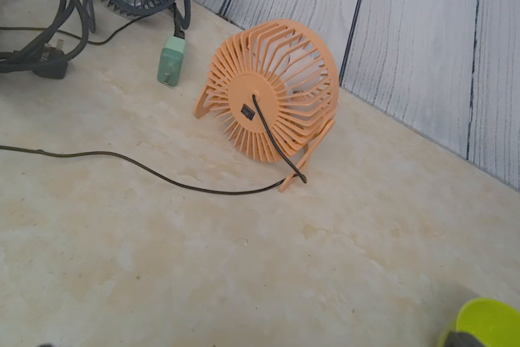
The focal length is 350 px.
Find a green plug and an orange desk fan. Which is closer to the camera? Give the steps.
Green plug: at (171, 59), depth ≈ 41.7 cm
Orange desk fan: at (272, 72), depth ≈ 33.4 cm
Comparison: 33.4 < 41.7
Closer: orange desk fan
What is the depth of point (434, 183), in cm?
47.0
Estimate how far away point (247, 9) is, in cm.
57.8
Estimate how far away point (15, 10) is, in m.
0.443
